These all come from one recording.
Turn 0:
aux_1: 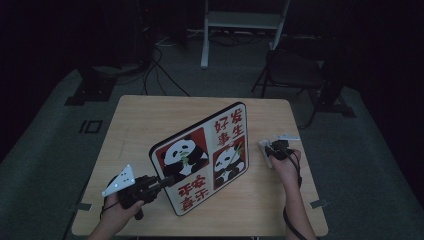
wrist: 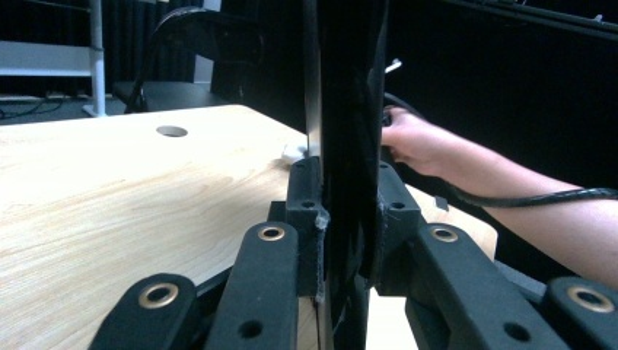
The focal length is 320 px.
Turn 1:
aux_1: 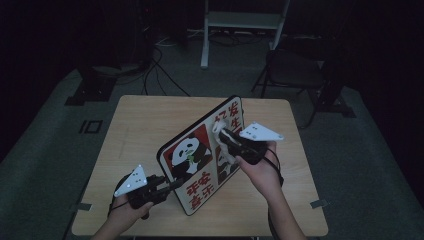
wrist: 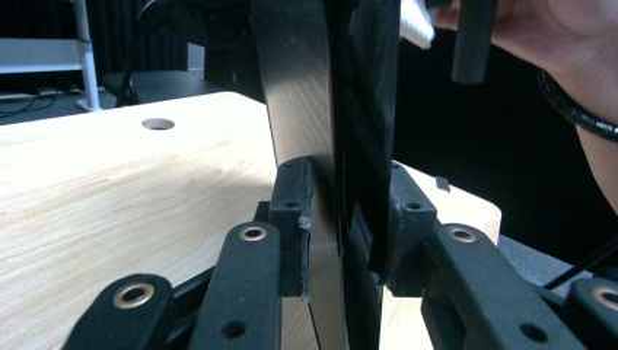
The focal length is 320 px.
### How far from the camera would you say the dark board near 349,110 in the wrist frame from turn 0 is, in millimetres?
It's 73 millimeters away.

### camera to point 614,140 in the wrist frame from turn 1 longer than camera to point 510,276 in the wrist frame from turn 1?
yes

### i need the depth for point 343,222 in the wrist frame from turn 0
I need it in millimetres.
Somewhere near 83 millimeters.

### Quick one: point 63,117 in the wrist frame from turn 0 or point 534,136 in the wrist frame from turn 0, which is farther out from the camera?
Point 63,117 in the wrist frame from turn 0 is further away.

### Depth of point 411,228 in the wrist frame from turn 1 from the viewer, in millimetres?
Somewhere near 77 millimeters.

